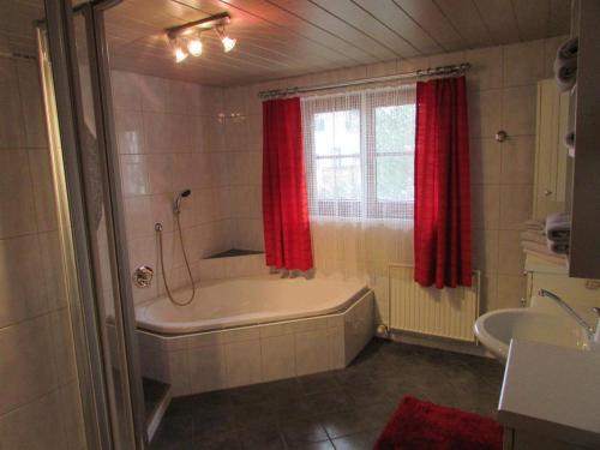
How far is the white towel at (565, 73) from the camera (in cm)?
90.7
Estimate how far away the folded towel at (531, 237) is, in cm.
187.2
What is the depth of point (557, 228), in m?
0.958
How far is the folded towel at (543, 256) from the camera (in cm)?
187.0
